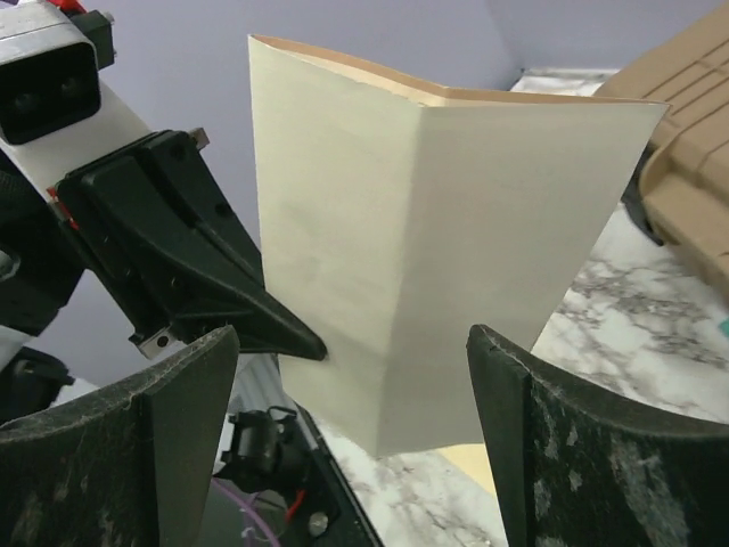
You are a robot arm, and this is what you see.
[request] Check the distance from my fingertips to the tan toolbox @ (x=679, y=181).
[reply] 314mm
